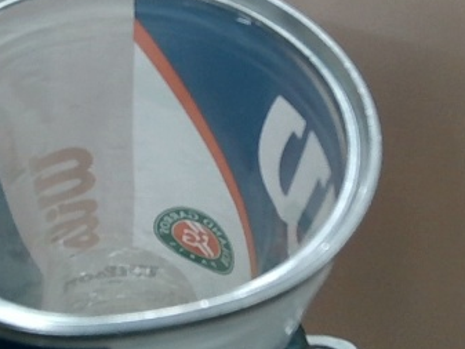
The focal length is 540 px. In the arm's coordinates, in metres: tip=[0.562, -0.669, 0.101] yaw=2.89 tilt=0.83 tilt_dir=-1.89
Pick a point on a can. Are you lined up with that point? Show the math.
Can: at (123, 155)
Where the gripper would land, going straight down: (144, 322)
Error right in the picture ≈ -0.006 m
Error up in the picture ≈ 0.025 m
Picture right, in the arm's axes = (cos(yaw), sin(yaw)) = (cos(2.89), sin(2.89)) = (-0.969, 0.249)
Picture up, in the arm's axes = (-sin(yaw), cos(yaw)) = (-0.249, -0.969)
Move = error right * picture right + error up * picture up = -0.006 * (-0.969, 0.249) + 0.025 * (-0.249, -0.969) = (0.000, -0.026) m
Target = tip + move = (0.562, -0.669) + (0.000, -0.026) = (0.562, -0.695) m
Length of the move = sqrt(0.000^2 + (-0.026)^2) = 0.026 m
Lined up (within 0.02 m)? 0.026 >= 0.02, so no
